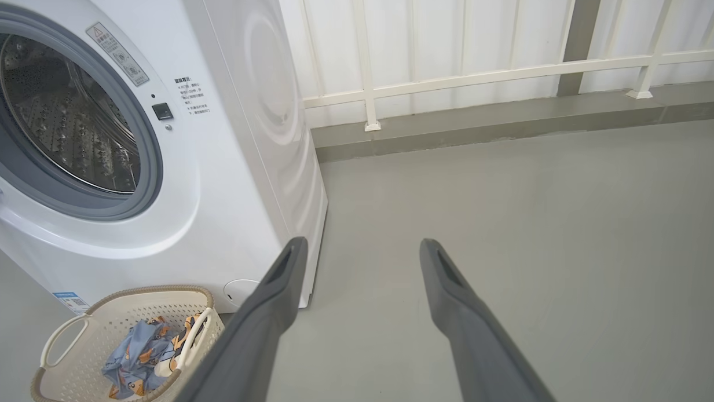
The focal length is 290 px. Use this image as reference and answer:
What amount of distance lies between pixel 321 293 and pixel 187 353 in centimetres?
27.9

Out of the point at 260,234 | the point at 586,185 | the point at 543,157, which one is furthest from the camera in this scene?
the point at 543,157

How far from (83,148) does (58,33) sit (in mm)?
300

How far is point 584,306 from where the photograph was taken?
1.743 ft

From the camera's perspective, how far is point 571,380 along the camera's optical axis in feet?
1.43

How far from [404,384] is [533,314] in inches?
10.86

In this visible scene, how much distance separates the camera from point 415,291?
0.62 meters

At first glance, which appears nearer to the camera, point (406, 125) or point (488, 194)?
point (488, 194)

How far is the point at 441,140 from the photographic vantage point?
115.4cm

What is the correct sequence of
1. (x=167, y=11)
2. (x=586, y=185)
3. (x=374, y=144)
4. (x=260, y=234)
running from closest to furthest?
(x=167, y=11), (x=260, y=234), (x=586, y=185), (x=374, y=144)

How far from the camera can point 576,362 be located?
0.46 m

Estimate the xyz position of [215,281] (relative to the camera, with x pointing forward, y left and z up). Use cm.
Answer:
(55.3, 27.6, -15.7)

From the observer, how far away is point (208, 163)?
1.329 feet

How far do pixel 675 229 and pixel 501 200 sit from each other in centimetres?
38.2

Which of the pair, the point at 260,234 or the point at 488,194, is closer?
the point at 260,234

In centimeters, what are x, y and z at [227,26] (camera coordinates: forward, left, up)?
(37.3, 17.2, 23.2)

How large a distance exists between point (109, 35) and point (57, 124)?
34.6cm

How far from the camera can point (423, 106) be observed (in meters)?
1.31

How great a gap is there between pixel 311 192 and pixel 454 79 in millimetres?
794

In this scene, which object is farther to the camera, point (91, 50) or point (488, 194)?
point (488, 194)

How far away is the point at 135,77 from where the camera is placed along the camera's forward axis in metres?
0.35

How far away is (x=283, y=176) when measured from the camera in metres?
0.55

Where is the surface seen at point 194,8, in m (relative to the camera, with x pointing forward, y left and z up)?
(0.316, 0.184, 0.220)
